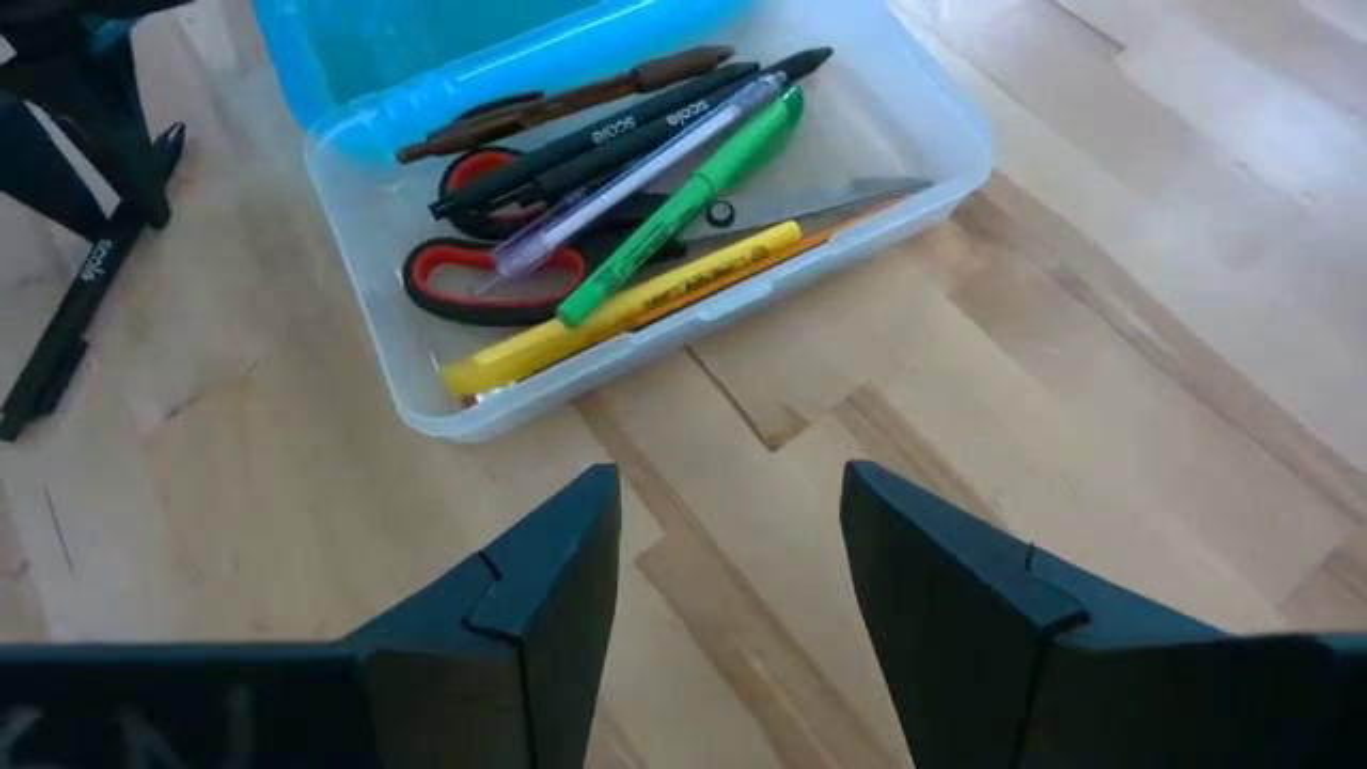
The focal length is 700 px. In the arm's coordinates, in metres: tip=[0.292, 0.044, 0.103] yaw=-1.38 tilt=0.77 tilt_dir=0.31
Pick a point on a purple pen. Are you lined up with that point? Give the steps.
Purple pen: at (620, 191)
Where the gripper would land, going straight down: (761, 591)
Gap right in the picture ≈ -0.044 m
Gap up in the picture ≈ 0.138 m
Picture right, in the arm's axes = (cos(yaw), sin(yaw)) = (cos(-1.38), sin(-1.38)) = (0.190, -0.982)
Picture up, in the arm's axes = (-sin(yaw), cos(yaw)) = (0.982, 0.190)
Move = gap right × picture right + gap up × picture up = -0.044 × (0.190, -0.982) + 0.138 × (0.982, 0.190) = (0.127, 0.069) m
Goal = tip + move = (0.292, 0.044) + (0.127, 0.069) = (0.419, 0.113) m
Distance to move = √(0.127² + 0.069²) = 0.145 m
Lined up (within 0.02 m)? 0.145 ≥ 0.02, so no
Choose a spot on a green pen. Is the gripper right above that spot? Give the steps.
Green pen: at (684, 203)
Where the gripper would land, going straight down: (761, 591)
Gap right in the picture ≈ -0.020 m
Gap up in the picture ≈ 0.131 m
Picture right, in the arm's axes = (cos(yaw), sin(yaw)) = (cos(-1.38), sin(-1.38)) = (0.190, -0.982)
Picture up, in the arm's axes = (-sin(yaw), cos(yaw)) = (0.982, 0.190)
Move = gap right × picture right + gap up × picture up = -0.020 × (0.190, -0.982) + 0.131 × (0.982, 0.190) = (0.125, 0.045) m
Goal = tip + move = (0.292, 0.044) + (0.125, 0.045) = (0.417, 0.089) m
Distance to move = √(0.125² + 0.045²) = 0.133 m
Lined up (within 0.02 m)? 0.133 ≥ 0.02, so no
